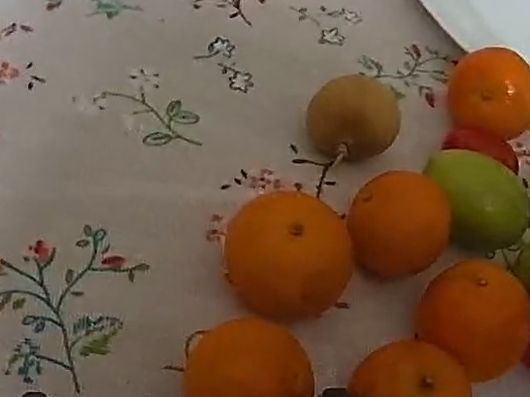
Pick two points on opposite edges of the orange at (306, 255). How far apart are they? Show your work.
Physical span ≈ 3.3 cm
Endpoints: (224, 255), (351, 255)
Apparent span = 351 - 224 = 127 px
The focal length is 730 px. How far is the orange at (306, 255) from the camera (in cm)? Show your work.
Distance = focal length * physical span / apparent span = 730 * 3.3 / 127 = 19.0 cm
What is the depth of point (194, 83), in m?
0.24
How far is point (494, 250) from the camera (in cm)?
20.8
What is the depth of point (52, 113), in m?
0.22
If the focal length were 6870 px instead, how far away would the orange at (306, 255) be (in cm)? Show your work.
Distance = focal length * physical span / apparent span = 6870 * 3.3 / 127 = 178.5 cm
